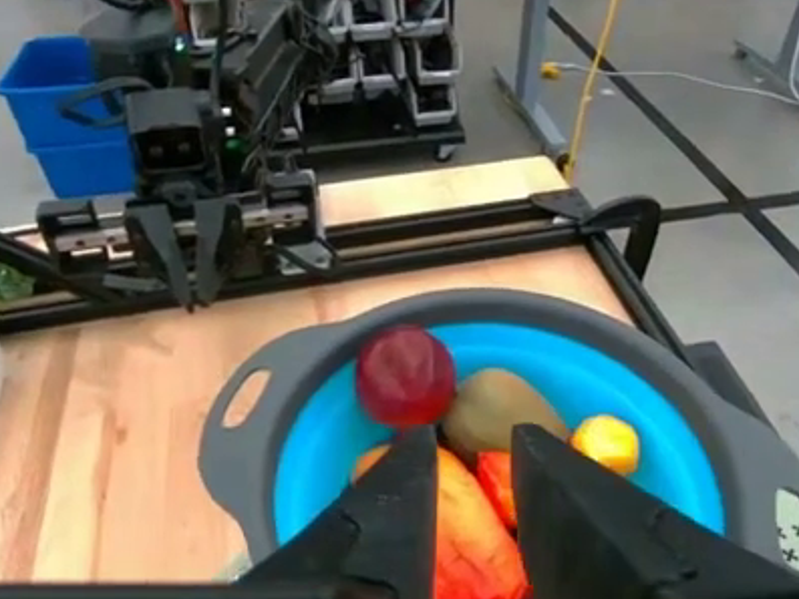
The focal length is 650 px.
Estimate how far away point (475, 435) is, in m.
0.298
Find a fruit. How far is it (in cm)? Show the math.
Position in the image: (407, 378)
Endpoints: (355, 376), (455, 376)
Span in the image = 455 - 355 = 100 px
Physical span ~ 4.6 cm
Distance = focal length * physical span / span in the image = 650 * 4.6 / 100 = 29.9 cm
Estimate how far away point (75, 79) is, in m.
2.349
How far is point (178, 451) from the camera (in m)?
0.546
